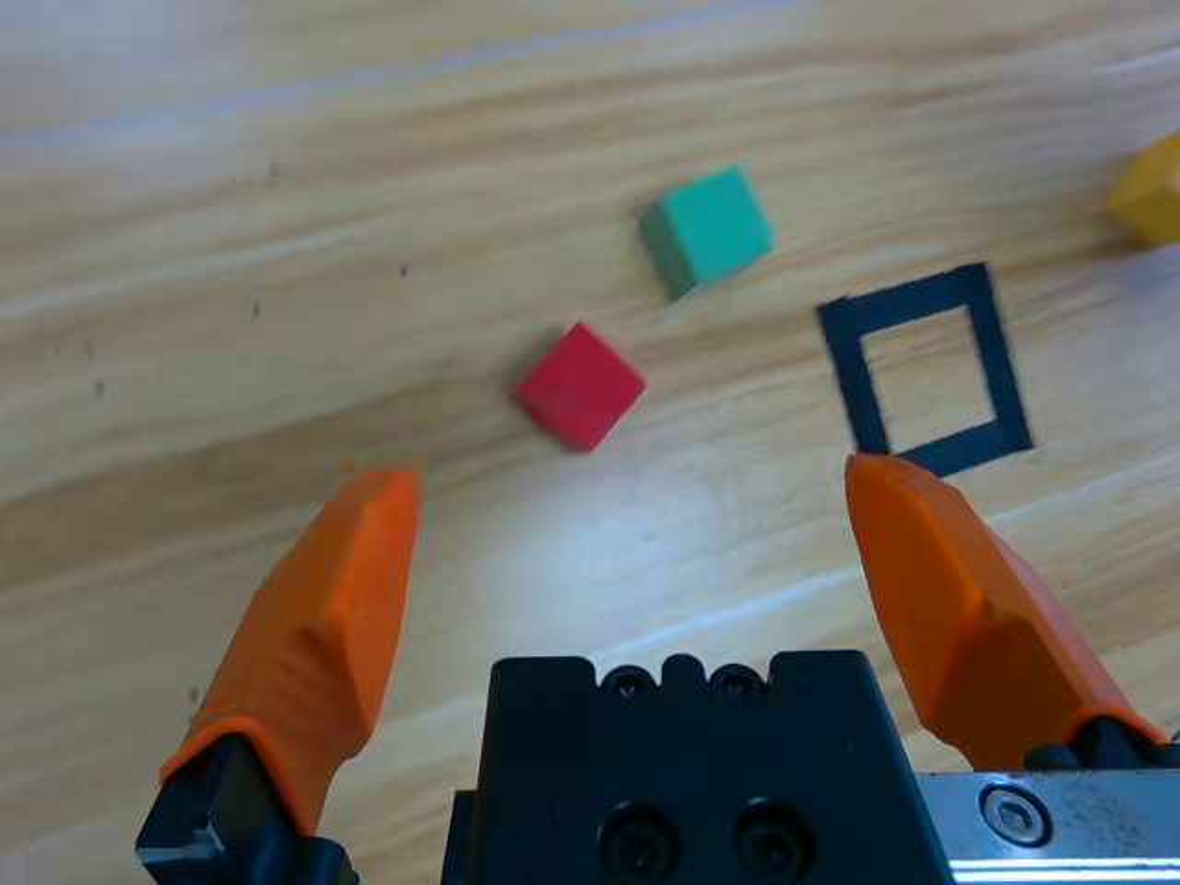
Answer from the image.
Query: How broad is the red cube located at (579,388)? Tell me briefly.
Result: 0.04m or so.
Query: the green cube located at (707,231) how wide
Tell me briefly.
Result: Around 0.05m, I'd say.
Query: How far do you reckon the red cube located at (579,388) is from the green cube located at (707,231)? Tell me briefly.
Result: Roughly 0.09m.
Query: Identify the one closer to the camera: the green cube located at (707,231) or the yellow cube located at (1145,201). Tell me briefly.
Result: Should be the green cube.
